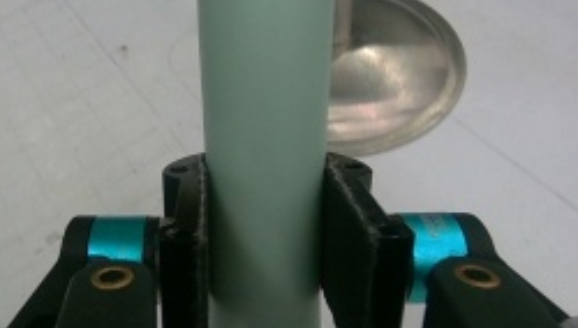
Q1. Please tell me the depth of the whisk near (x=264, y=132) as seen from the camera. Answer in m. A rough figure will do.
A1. Approximately 0.09 meters.

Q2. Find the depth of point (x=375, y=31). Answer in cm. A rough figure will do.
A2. About 32 centimeters from the camera.

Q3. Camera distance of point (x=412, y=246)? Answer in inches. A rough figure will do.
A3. It's roughly 3 inches from the lens.

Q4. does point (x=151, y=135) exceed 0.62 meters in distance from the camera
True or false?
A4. false

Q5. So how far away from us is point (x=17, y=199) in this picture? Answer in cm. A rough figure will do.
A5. Depth: 26 centimeters.

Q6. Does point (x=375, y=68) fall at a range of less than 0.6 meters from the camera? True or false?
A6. true

